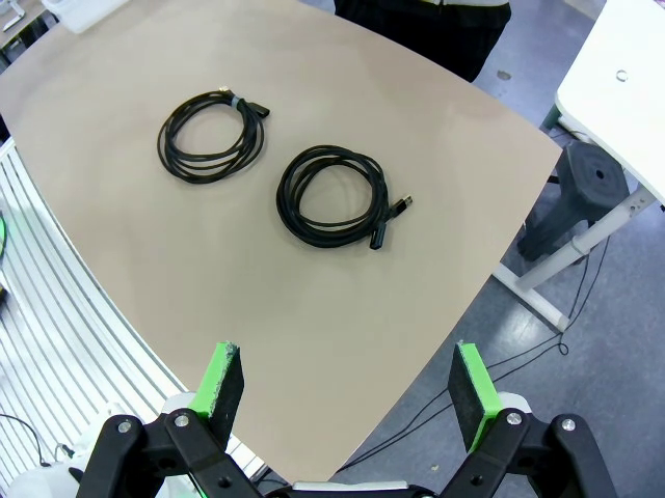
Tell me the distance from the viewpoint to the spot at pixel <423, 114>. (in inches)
20.0
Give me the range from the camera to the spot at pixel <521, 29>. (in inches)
75.2
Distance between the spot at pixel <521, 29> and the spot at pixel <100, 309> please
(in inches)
104.3
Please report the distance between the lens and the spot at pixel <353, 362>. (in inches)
15.4
